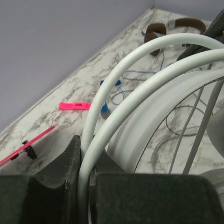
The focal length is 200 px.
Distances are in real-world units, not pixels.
Length of the straight line joining the spot at pixel (68,151) and the spot at pixel (11,22)?

They're about 24.0 inches apart.

If I'm looking through this camera, how far away is the spot at pixel (32,16)?

Approximately 23.9 inches.

Taking depth into account, what's the distance between the spot at pixel (199,194) and the spot at pixel (54,124)?

The distance is about 27.1 inches.

Need depth of the spot at pixel (199,194) from the camera.

I'd estimate 1.3 inches.

Which of the two, the spot at pixel (82,161) or the spot at pixel (4,156), is further from the camera?

The more distant is the spot at pixel (4,156).

Which is further into the scene, the spot at pixel (68,151) or the spot at pixel (11,22)?

That would be the spot at pixel (11,22).

How far apart are the spot at pixel (4,156) and the spot at pixel (32,16) in real space, point to point?

They're about 18.3 inches apart.

the depth at the spot at pixel (54,124)?

Depth: 27.0 inches.

